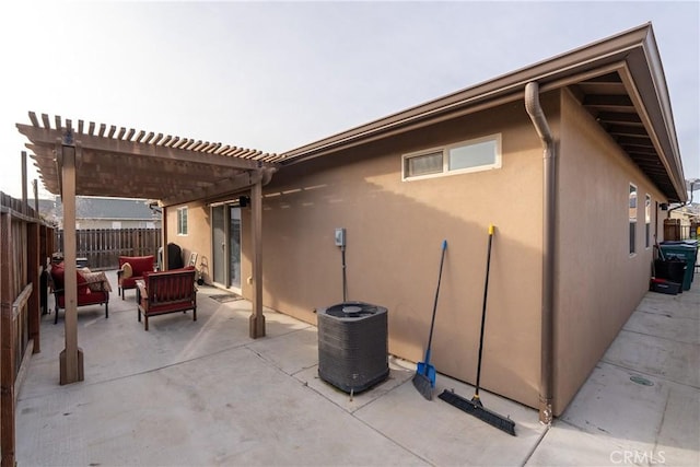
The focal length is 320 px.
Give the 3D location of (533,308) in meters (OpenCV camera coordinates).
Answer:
(1.66, 0.68, 2.86)

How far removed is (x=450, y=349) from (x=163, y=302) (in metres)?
4.67

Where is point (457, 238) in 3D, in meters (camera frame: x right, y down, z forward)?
(1.16, 0.06, 3.39)

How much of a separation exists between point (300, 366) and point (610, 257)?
4.48m

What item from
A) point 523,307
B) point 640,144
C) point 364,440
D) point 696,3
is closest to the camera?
point 364,440

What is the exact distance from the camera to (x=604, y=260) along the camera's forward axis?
410 cm

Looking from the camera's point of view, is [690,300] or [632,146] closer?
[632,146]

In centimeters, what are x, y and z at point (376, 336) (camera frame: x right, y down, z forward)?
(28, 106, 327)

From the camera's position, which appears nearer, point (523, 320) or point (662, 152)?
point (523, 320)

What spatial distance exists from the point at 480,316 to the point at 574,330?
2.91ft

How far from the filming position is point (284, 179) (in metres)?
6.02

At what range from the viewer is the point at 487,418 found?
8.86 feet

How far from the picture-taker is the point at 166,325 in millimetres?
5504

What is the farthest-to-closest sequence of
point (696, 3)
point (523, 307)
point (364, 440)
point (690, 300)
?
point (690, 300) → point (696, 3) → point (523, 307) → point (364, 440)

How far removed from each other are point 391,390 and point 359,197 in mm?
2508

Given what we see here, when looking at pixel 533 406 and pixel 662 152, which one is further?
pixel 662 152

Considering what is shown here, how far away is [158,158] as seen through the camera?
398 centimetres

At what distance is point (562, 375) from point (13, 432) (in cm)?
392

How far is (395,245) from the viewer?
13.3ft

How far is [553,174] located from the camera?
8.79 ft

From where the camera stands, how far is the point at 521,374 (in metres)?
2.94

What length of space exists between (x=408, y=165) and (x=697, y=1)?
3.52 metres

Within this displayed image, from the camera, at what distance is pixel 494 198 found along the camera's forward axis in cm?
310
